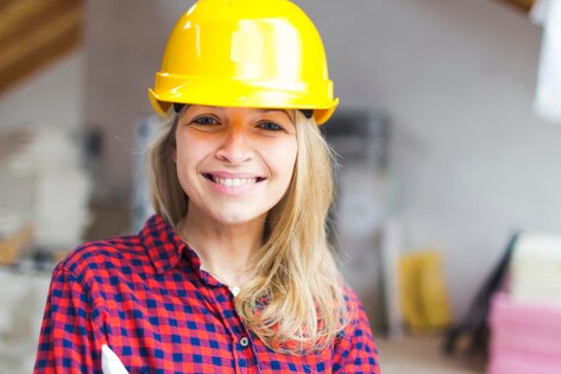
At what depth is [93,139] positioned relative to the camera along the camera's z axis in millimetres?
6322

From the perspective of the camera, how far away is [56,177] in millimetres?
5143

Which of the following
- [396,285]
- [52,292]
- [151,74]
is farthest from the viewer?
[151,74]

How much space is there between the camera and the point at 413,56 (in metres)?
5.08

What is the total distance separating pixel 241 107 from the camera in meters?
1.21

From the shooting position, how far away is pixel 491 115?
4.89m

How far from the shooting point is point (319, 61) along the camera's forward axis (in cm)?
127

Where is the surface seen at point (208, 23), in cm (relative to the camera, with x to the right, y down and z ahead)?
(-12, -28, 119)

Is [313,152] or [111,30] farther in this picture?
[111,30]

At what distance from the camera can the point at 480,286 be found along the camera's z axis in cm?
492

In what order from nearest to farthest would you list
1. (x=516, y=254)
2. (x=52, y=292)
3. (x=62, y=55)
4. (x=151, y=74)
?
(x=52, y=292) → (x=516, y=254) → (x=151, y=74) → (x=62, y=55)

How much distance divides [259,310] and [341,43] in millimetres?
4204

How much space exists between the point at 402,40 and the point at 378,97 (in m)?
0.44

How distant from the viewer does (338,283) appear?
1465 millimetres

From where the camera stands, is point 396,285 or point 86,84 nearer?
point 396,285

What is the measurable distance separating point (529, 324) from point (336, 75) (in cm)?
232

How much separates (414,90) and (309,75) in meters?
3.97

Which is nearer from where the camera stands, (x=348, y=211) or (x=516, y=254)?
(x=516, y=254)

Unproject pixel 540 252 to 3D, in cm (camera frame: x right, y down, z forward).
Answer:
(141, 35, 392)

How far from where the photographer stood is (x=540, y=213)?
4.80m

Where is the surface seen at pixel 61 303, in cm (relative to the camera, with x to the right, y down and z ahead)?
(-36, 19, 115)

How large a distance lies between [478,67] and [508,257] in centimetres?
143

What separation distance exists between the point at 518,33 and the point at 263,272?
3.97 meters
